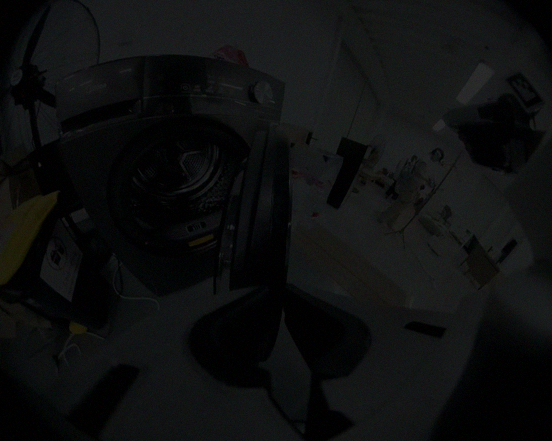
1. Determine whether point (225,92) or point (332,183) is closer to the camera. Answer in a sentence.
That would be point (225,92).
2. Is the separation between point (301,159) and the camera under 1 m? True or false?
False
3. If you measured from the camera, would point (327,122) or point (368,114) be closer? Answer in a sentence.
It looks like point (327,122) is nearer.
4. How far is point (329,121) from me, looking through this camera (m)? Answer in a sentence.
I'd say 2.00 m.
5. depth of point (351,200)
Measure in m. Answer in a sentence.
The depth is 2.60 m.
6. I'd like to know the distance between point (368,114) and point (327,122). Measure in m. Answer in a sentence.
They're about 2.48 m apart.
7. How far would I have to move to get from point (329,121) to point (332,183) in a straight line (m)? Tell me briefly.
Roughly 1.24 m.
